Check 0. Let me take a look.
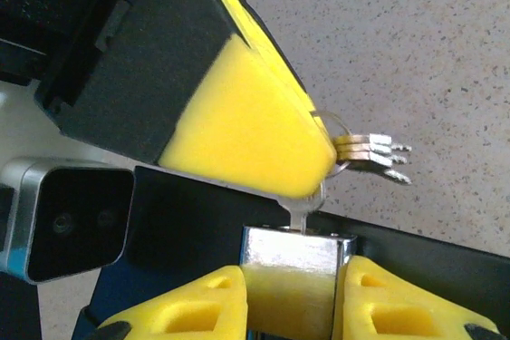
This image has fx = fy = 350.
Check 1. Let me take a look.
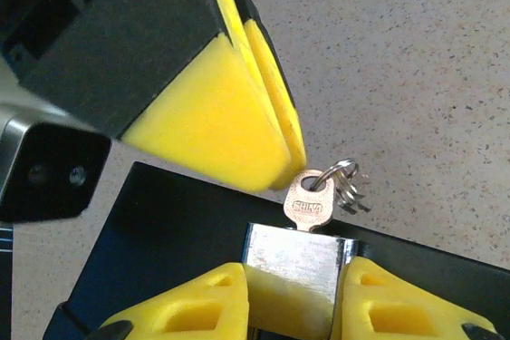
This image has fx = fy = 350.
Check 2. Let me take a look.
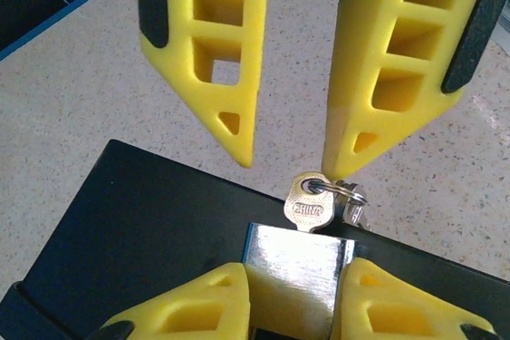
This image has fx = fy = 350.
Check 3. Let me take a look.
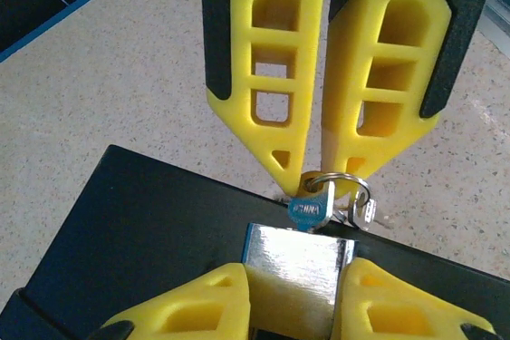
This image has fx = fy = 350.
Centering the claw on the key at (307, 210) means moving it 3 mm to the right and 16 mm up.
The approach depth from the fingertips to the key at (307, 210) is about 13 mm.
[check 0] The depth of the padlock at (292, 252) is 88 mm.
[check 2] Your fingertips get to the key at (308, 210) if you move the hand 4 mm to the right, 16 mm up and 13 mm forward.
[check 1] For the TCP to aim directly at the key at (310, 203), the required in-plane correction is 4 mm to the right and 17 mm up.
